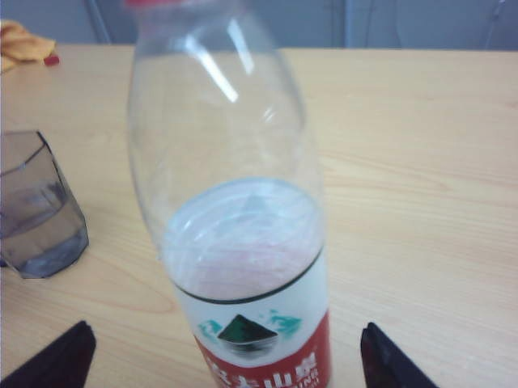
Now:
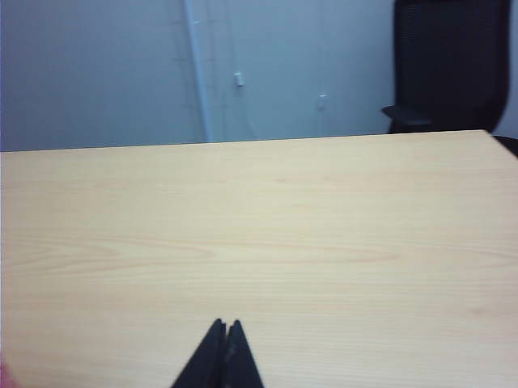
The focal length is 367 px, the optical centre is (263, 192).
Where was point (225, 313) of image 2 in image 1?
[492, 264]
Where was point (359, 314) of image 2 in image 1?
out of view
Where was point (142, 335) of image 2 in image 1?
[389, 270]
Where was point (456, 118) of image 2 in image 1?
out of view
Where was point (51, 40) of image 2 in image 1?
out of view
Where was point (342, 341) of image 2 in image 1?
out of view
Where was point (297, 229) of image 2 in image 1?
out of view
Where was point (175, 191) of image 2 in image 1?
[371, 104]
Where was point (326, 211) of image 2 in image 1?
out of view
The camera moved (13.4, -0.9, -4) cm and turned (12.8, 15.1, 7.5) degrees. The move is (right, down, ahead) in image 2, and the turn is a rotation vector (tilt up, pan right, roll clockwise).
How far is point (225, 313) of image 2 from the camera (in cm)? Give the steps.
Same point in image 1: (492, 264)
Lens distortion: small
Corrected for the turn = (492, 264) rotated by (-12.8, -15.1, -7.5) degrees = (395, 317)
Disparity in x = 395 - 225 = 170 px
Pixels from centre = 395 - 263 = 132 px
Depth = (focal length * move right - pixels from centre * move ahead) / disparity = (367 * 13.4 - 132 * (-4)) / 170 = (4917.8 - (-528)) / 170 = 5445.8 / 170 = 32.0 cm
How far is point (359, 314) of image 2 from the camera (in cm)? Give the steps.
Same point in image 1: out of view, so can't triangulate
Estimated depth ≈ 30.7 cm
